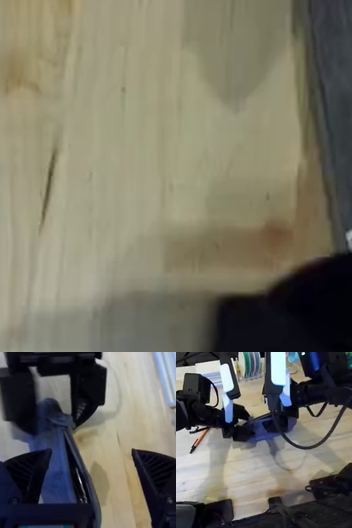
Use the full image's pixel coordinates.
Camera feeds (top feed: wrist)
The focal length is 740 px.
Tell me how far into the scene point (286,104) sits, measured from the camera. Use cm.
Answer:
28.0 cm
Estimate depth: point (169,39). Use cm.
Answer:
29.5 cm
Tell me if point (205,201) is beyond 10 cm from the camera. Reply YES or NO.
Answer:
YES
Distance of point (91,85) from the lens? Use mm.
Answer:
293 mm
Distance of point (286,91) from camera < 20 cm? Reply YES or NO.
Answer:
NO
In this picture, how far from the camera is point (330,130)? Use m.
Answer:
0.229 m
